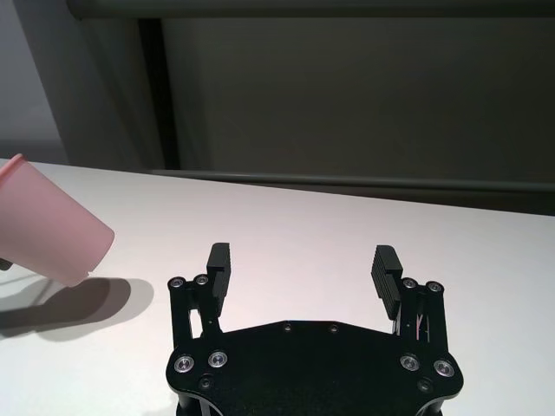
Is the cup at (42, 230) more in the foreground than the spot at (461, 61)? Yes
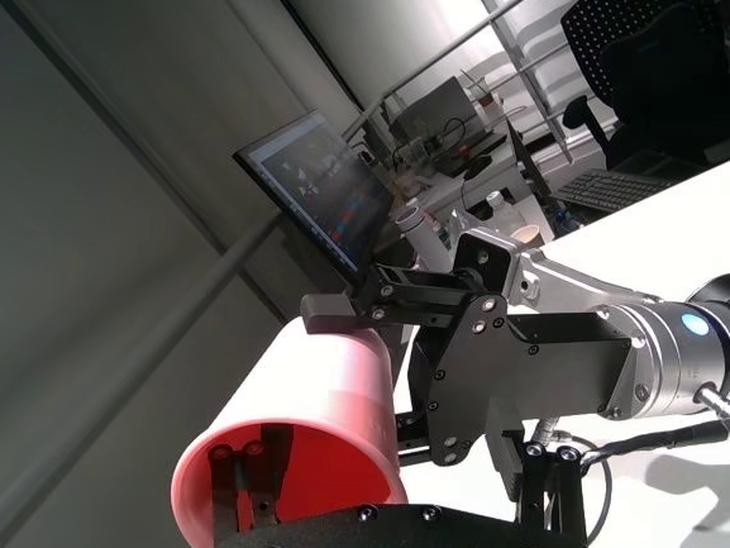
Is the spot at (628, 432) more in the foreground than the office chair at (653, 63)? Yes
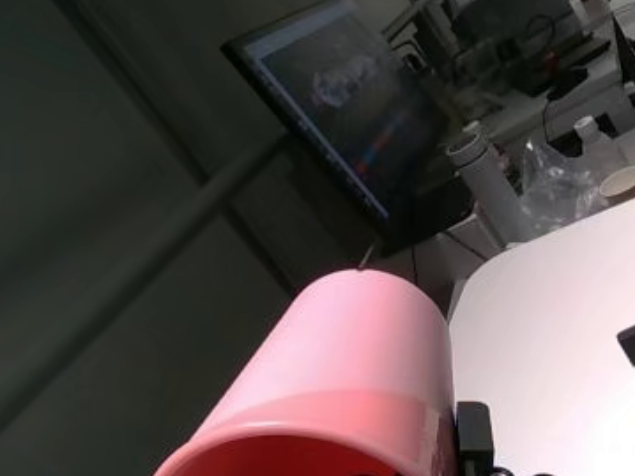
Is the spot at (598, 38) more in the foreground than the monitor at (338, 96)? No
